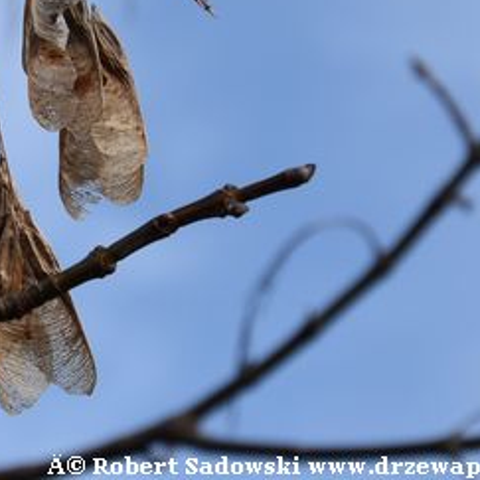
| the papery seed wing near (105, 137) real-world length | 3.4 cm |
| the hanging seed bunch near (76, 66) camera depth | 46.5 cm |
